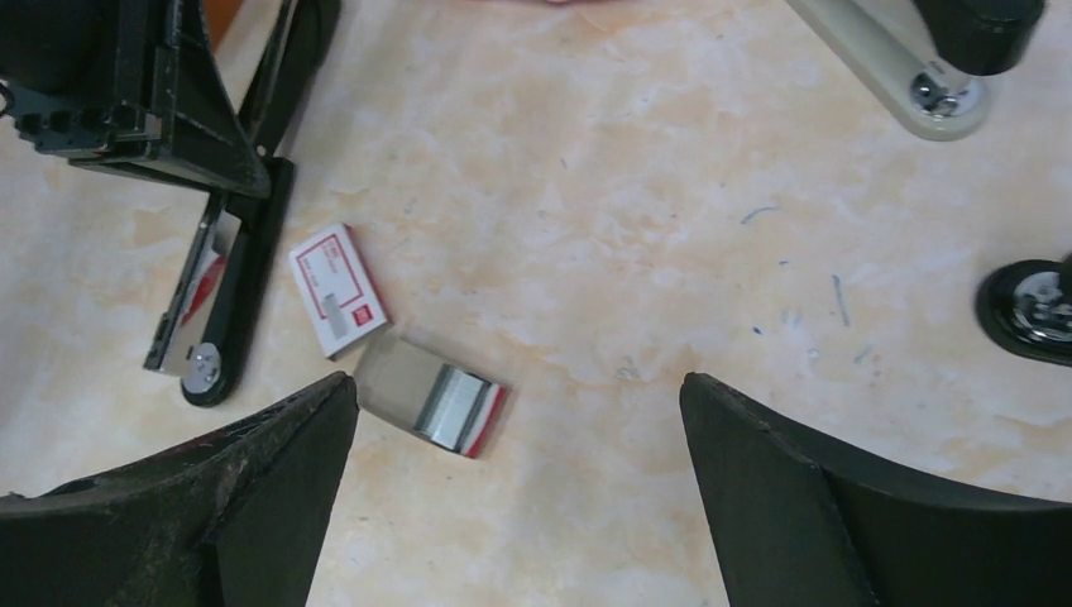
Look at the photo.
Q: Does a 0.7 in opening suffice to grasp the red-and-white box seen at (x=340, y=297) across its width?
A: no
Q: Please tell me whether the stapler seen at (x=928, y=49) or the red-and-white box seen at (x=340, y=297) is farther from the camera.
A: the red-and-white box
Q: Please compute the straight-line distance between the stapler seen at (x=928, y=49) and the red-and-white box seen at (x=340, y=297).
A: 11.8 in
